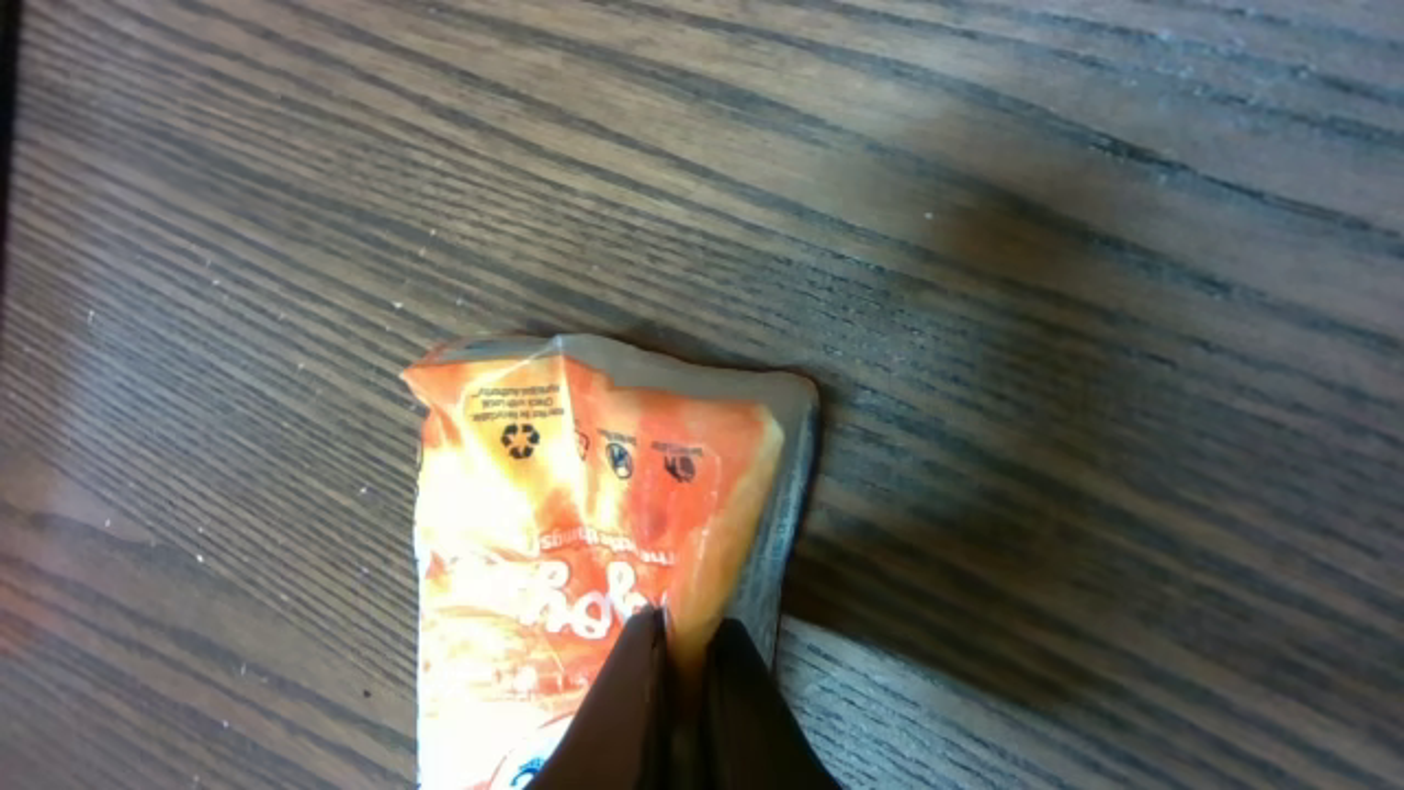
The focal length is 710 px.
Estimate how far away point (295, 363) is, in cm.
13.6
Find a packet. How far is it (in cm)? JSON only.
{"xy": [617, 459], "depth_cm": 9.5}
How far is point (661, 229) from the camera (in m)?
0.102
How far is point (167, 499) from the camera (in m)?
0.159
